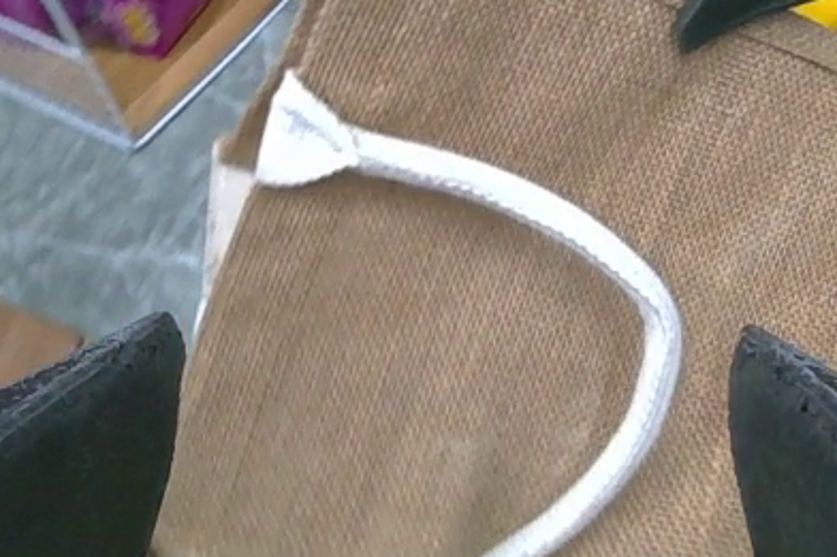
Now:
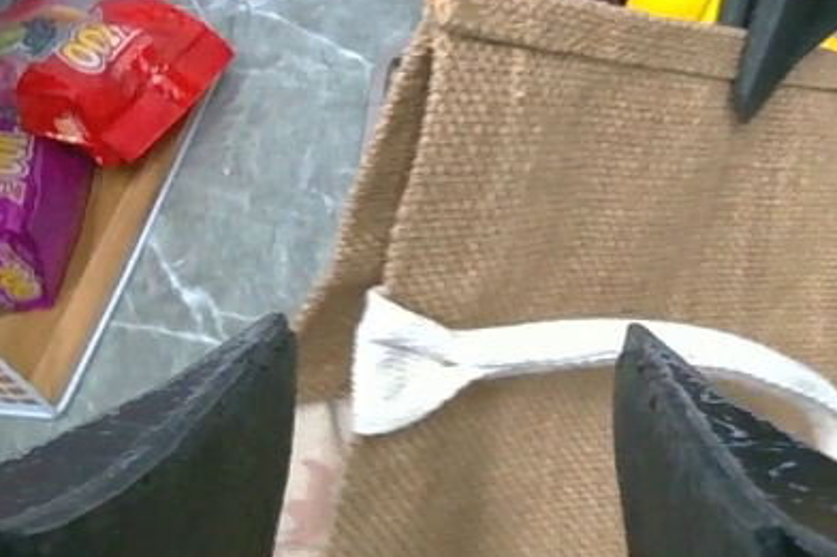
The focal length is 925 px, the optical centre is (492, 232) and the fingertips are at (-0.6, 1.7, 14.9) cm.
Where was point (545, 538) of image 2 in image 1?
[413, 346]
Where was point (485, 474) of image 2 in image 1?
[371, 268]
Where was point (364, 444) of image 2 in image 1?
[262, 193]
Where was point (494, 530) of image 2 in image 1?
[369, 318]
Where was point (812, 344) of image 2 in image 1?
[718, 283]
